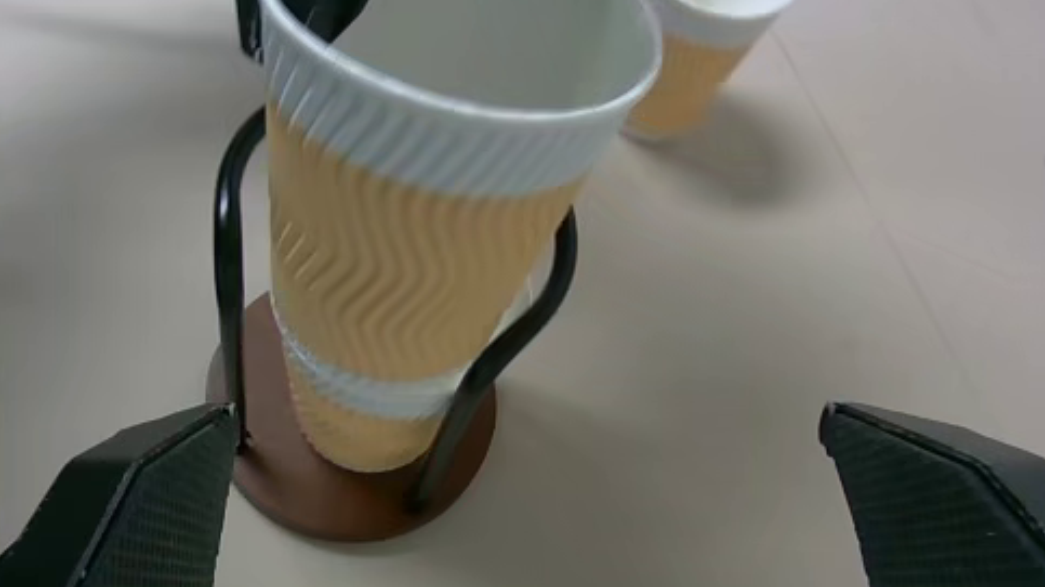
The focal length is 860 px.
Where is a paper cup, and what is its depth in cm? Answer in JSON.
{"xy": [438, 135], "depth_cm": 13.1}
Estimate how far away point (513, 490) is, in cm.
31.2
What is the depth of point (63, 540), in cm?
6.7
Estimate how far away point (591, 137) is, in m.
0.14
